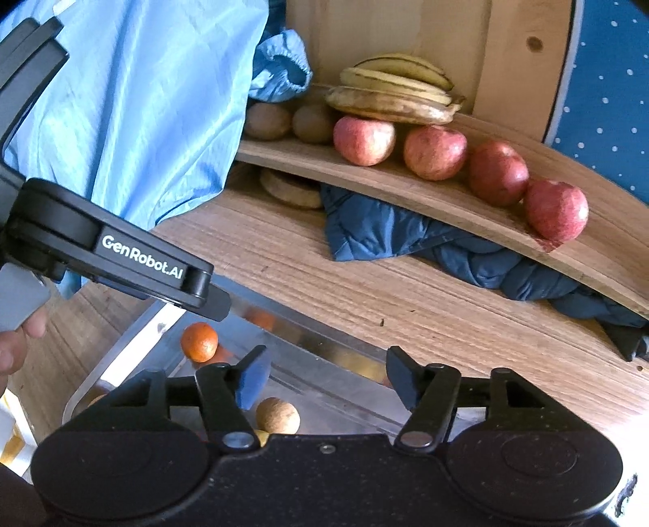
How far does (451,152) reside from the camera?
0.249m

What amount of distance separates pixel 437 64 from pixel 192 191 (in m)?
0.324

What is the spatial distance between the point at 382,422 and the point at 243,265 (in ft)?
0.620

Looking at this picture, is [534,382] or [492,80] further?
[492,80]

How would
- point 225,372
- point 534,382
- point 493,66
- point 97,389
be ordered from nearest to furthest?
1. point 225,372
2. point 97,389
3. point 534,382
4. point 493,66

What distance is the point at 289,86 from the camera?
296mm

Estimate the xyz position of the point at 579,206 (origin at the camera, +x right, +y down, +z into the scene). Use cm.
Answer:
(22.3, -6.5, 19.5)

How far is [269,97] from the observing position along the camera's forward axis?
312mm

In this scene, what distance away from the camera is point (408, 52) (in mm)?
264

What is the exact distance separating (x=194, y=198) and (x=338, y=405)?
0.292 metres

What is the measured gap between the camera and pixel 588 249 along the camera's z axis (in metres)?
0.229

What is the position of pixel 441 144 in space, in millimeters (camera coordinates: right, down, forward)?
(104, -124, 249)

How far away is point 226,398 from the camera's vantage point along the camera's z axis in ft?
0.235

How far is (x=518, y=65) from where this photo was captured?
208mm

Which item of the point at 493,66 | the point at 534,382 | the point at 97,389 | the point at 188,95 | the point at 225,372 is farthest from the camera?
the point at 188,95

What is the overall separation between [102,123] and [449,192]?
366 millimetres

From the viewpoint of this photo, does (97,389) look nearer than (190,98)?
Yes

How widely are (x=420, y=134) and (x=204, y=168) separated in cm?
24.1

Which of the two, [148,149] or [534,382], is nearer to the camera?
[534,382]

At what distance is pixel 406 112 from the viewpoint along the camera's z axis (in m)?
0.239

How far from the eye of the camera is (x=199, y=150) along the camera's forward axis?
29.1 cm

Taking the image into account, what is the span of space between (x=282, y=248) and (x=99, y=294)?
20.2 centimetres

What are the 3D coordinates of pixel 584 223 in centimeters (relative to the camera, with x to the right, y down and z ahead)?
(23.7, -5.2, 20.2)
